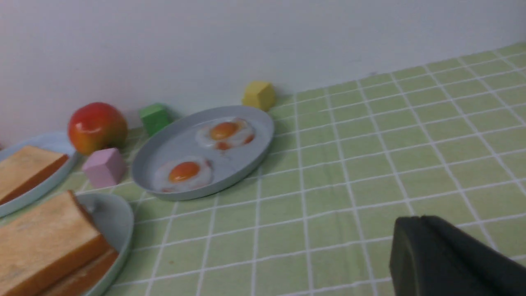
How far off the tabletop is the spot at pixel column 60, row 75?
10.7 centimetres
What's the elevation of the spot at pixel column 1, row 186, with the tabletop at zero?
2.0 centimetres
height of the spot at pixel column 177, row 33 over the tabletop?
12.5 centimetres
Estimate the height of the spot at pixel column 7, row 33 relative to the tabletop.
18.3 centimetres
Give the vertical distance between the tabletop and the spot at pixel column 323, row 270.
0.0 centimetres
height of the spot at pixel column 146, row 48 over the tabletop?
11.5 centimetres
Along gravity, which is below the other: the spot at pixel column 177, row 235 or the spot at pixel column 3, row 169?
the spot at pixel column 177, row 235
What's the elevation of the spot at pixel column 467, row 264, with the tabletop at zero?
17.7 centimetres
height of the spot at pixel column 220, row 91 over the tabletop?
2.5 centimetres
